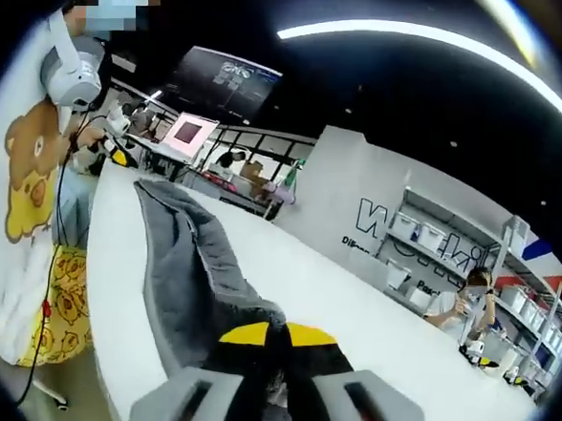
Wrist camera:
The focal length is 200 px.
In this photo, does the spot at [340, 332] lie less than 0.2 m from the point the shot was taken from?

no

In this photo, does the spot at [298, 242] lie less than 3 m from the point the shot was taken from?

yes

In this photo, does the spot at [363, 180] lie less than 2 m from the point the shot was taken from?

no

In this photo, does the spot at [338, 157] lie less than 7.4 m from the point the shot was taken from?

yes

In this photo, does the spot at [180, 300] lie less than 0.1 m from the point the shot was taken from?

no

In this photo, does the spot at [194, 180] lie less than 2 m from the point the shot was taken from?

no

Estimate depth: the spot at [286, 160].

Around 4.39 m.

